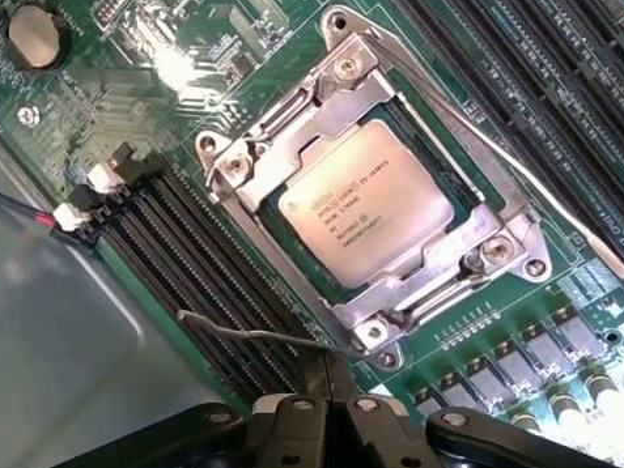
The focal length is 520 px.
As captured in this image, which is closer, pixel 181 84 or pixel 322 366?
pixel 322 366

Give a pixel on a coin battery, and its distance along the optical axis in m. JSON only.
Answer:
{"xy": [35, 37], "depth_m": 0.168}

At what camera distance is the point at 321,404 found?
11.5cm

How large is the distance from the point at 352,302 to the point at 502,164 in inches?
2.44

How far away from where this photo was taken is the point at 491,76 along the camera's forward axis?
14.7 centimetres

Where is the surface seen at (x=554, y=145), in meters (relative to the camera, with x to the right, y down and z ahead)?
(0.068, -0.025, 0.148)

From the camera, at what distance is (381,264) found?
162mm

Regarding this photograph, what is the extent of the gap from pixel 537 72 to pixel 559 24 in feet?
0.043

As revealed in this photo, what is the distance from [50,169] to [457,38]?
5.81 inches

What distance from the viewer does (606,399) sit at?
0.160 meters

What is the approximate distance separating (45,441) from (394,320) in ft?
0.354

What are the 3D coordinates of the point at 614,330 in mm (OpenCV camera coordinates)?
(92, 29, 161)

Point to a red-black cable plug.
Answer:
(43, 218)

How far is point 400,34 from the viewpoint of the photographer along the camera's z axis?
15.0cm

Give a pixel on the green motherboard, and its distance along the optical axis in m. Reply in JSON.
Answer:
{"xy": [191, 32], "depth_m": 0.162}

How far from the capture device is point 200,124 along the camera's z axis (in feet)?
0.558

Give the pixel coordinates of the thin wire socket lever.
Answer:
(258,335)

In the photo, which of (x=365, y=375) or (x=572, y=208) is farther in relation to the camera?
(x=365, y=375)

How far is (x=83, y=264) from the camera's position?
0.185 metres

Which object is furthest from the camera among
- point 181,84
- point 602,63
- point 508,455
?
point 181,84

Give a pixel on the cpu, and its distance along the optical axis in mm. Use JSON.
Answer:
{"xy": [366, 212], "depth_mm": 158}

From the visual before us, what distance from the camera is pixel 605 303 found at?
0.160 metres
